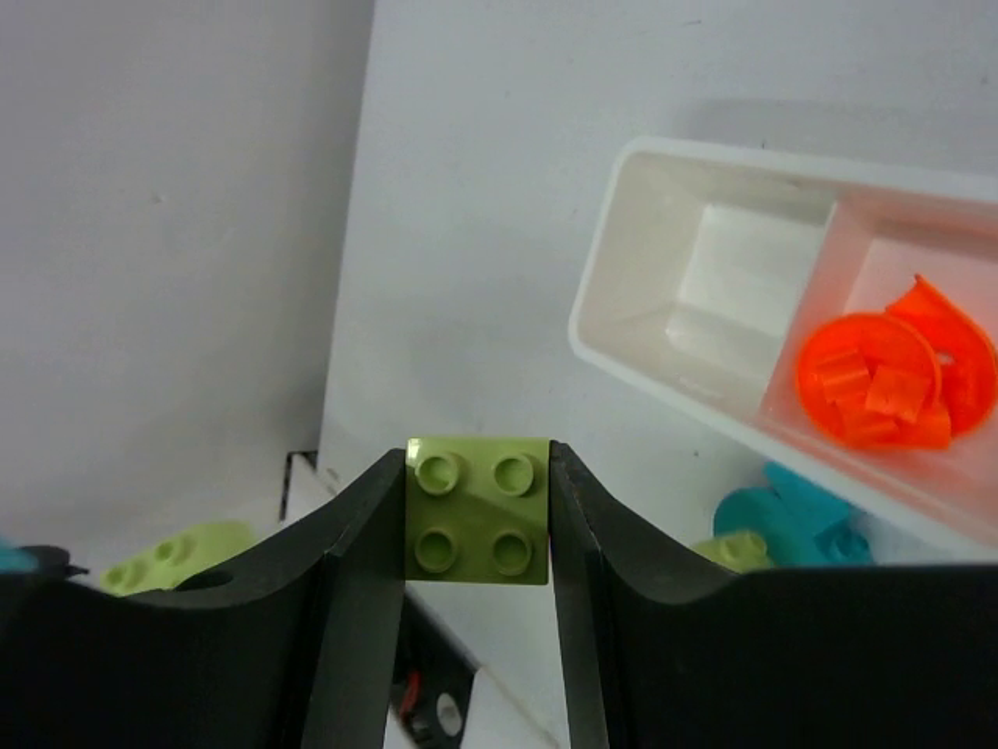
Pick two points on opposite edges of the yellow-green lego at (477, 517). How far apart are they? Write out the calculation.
Real size ≈ 3.1 cm
Edges: (477, 437), (477, 582)
Apparent size = 582 - 437 = 145 px
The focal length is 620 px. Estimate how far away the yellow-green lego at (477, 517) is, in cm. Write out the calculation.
Depth = focal length * real size / apparent size = 620 * 3.1 / 145 = 13.3 cm
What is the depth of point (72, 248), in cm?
56.0
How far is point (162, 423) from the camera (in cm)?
65.7
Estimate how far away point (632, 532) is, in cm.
9.0
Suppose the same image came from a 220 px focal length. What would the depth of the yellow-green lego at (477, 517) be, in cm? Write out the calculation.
Depth = focal length * real size / apparent size = 220 * 3.1 / 145 = 4.7 cm
